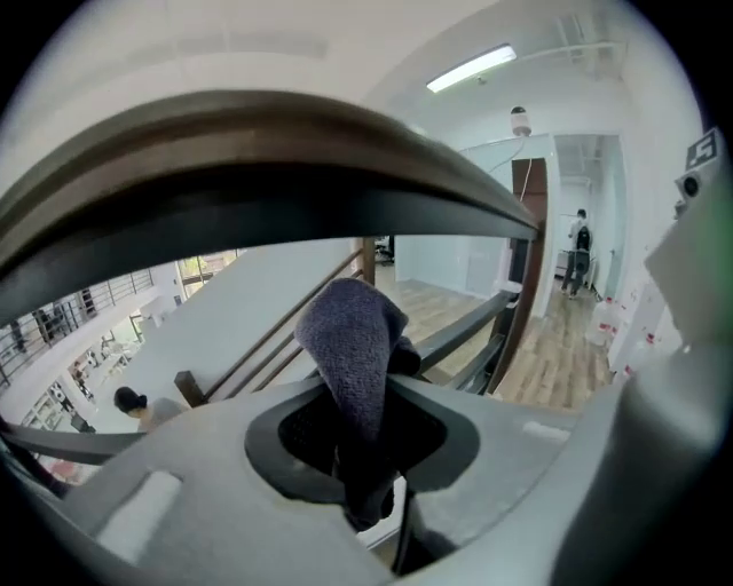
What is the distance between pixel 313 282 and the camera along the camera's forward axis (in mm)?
1629

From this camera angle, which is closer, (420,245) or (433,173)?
(433,173)

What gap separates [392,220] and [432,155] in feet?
0.216

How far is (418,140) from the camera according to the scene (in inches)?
4.02

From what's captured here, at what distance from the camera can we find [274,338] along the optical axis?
1.575 metres

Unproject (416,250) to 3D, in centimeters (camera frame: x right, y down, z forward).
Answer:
(94.8, -77.6, 308.9)

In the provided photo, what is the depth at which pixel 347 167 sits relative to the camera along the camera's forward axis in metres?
0.082

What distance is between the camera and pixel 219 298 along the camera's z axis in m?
1.226

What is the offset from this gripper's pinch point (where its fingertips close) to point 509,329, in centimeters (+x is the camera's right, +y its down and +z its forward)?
(50.0, 7.9, 39.2)

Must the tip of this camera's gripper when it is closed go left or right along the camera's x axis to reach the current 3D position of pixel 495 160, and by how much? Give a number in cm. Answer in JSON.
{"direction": "right", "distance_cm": 175.7}

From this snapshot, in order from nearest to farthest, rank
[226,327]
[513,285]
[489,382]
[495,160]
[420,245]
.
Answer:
[513,285], [489,382], [226,327], [495,160], [420,245]

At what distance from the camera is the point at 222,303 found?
1.251 metres

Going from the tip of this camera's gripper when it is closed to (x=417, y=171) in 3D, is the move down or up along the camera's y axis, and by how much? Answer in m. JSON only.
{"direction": "up", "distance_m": 0.140}

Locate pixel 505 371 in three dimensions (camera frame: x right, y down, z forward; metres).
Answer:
(0.719, 0.409, 0.697)

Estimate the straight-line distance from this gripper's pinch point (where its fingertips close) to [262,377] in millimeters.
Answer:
2087

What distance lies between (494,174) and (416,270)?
203.7cm

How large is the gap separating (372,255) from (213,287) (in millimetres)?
1502

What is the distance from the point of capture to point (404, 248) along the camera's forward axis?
3.306 meters

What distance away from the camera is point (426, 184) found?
0.114m

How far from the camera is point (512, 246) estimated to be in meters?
0.422

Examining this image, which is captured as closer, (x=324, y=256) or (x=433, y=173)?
(x=433, y=173)

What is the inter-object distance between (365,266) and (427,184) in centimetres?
163.4

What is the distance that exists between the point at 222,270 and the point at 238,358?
2.884ft

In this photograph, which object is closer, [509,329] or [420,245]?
[509,329]

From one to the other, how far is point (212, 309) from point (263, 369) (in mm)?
825

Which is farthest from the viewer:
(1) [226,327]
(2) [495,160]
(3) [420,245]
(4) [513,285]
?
(3) [420,245]

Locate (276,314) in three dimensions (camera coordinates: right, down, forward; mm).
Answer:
(-836, 212, 1524)
